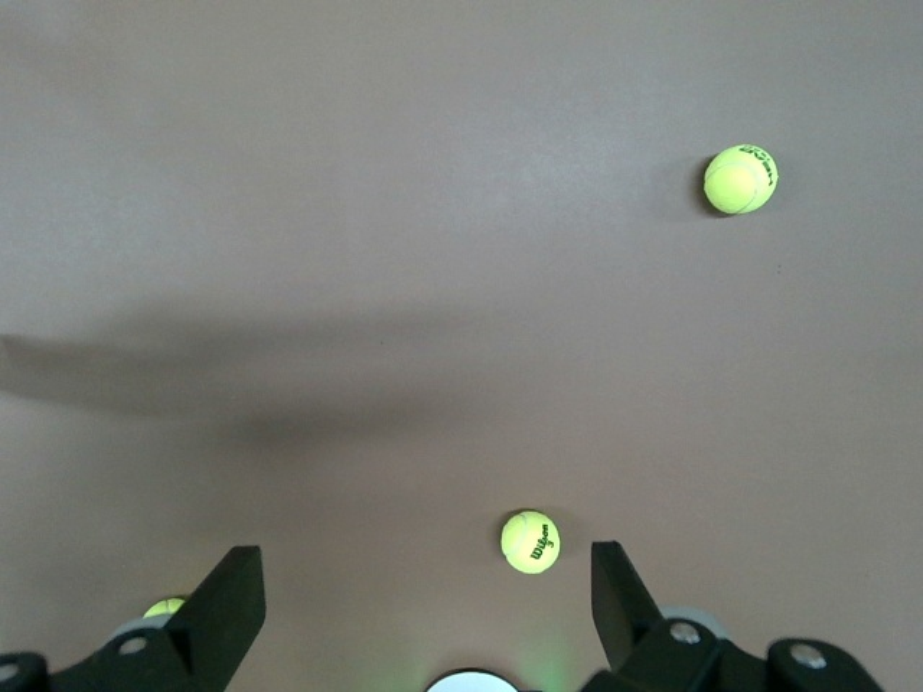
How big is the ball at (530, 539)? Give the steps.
Physical span ≈ 7.0 cm
Edges: (530, 511), (530, 574)
Span in the image = 574 - 511 = 63 px
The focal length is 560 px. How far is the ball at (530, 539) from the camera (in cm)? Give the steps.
Distance = focal length · physical span / span in the image = 560 · 7.0 / 63 = 62.2 cm
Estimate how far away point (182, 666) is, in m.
0.100
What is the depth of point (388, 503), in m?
0.684
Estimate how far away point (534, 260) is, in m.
0.617
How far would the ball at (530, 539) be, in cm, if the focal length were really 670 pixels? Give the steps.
Distance = focal length · physical span / span in the image = 670 · 7.0 / 63 = 74.4 cm
